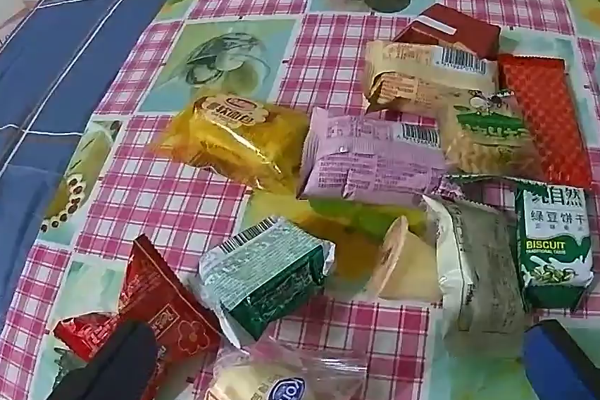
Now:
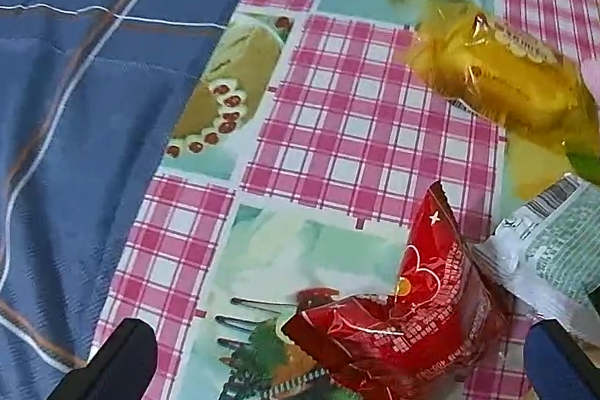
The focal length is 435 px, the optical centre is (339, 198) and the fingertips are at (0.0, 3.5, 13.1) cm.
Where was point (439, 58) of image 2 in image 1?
[189, 137]
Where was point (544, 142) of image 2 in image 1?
[284, 189]
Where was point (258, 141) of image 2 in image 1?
[87, 217]
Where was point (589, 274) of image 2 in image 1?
[230, 295]
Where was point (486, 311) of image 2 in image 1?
[192, 328]
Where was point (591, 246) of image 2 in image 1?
[246, 273]
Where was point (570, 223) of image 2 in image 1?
[244, 256]
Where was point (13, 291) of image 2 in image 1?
out of view
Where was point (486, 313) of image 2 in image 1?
[194, 329]
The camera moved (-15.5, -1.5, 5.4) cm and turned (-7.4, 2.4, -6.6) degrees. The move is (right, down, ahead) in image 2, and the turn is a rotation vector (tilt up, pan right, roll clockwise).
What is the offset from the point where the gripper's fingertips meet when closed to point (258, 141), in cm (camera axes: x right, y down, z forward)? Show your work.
Same point in image 1: (87, 217)
Lens distortion: too large to triangulate
Estimated depth ≈ 22.0 cm
Right of the camera = (x − centre x) × depth / focal length = (258 − 339) × 22.0 / 435 = -4.1 cm
Down from the camera = (y − centre y) × depth / focal length = (141 − 198) × 22.0 / 435 = -2.9 cm
From the fingertips = (right, down, depth) − fingertips = (-4.1, -2.9, 22.0) − (0.0, 3.5, 13.1) = (-4.1, -6.4, 8.9) cm
Between the fingers? no
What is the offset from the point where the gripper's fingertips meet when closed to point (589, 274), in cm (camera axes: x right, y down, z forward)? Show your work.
Same point in image 1: (230, 295)
Lens distortion: too large to triangulate
Estimated depth ≈ 14.2 cm
Right of the camera ≈ 9.4 cm
Down from the camera ≈ 2.8 cm
From the fingertips = (right, down, depth) − fingertips = (9.4, 2.8, 14.2) − (0.0, 3.5, 13.1) = (9.4, -0.7, 1.1) cm
Between the fingers? no
